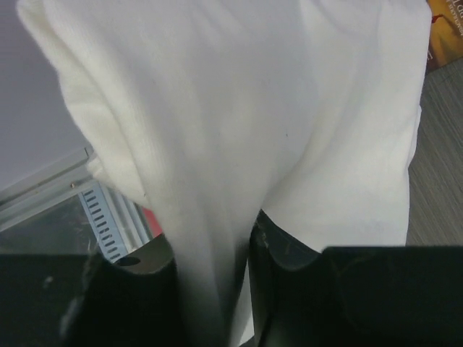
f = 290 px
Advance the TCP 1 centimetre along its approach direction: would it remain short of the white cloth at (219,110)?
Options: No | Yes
Yes
